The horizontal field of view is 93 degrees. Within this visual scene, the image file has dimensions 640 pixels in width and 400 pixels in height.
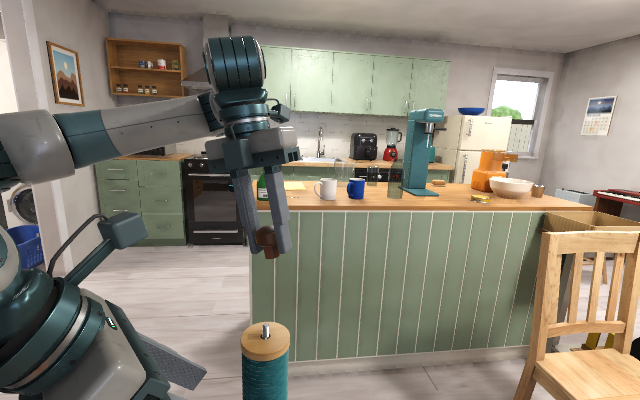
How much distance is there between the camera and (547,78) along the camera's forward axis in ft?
12.71

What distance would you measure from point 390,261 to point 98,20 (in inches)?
136.57

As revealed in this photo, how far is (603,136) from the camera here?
3.37 meters

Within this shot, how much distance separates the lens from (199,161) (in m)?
2.93

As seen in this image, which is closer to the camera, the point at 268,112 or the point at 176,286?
the point at 268,112

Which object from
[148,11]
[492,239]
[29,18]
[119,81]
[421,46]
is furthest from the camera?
[421,46]

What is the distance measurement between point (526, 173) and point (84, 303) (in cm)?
494.4

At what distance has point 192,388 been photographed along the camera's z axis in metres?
0.35

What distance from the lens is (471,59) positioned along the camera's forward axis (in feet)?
12.04

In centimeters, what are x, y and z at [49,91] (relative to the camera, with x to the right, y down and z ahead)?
(-202.2, -81.1, 226.4)

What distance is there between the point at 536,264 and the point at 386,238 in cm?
84.5

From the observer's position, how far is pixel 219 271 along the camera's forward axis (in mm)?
2636

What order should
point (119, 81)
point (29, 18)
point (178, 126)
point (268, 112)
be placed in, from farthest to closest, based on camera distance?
point (119, 81) > point (29, 18) > point (178, 126) > point (268, 112)

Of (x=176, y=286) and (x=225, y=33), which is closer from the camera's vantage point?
(x=176, y=286)

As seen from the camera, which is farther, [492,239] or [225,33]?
[225,33]

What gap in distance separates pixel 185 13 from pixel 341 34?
162.2 centimetres

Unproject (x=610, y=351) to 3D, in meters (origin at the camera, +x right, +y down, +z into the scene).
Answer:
(1.112, 0.580, 1.159)

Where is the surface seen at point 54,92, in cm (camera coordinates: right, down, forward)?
(-202.3, -81.9, 230.7)

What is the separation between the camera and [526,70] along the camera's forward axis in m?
3.78

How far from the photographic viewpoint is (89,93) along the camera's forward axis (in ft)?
9.02

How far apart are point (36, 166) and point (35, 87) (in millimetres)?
2376

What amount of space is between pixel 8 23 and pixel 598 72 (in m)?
5.42

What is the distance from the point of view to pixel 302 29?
3326 millimetres
